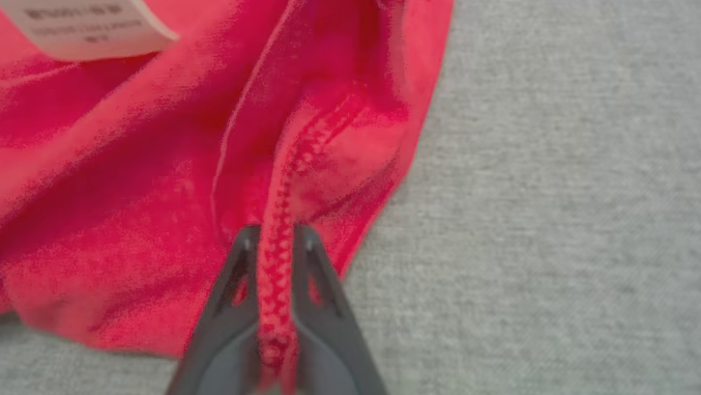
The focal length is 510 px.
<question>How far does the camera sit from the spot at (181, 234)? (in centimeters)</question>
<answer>10.4 centimeters.</answer>
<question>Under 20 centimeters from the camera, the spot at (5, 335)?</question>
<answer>Yes.</answer>
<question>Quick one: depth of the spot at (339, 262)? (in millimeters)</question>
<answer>106 millimeters.</answer>
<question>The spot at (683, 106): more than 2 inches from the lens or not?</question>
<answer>Yes.</answer>
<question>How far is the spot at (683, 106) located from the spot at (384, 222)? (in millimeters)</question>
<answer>86 millimeters.</answer>
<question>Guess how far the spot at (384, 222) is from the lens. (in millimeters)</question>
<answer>117 millimeters.</answer>
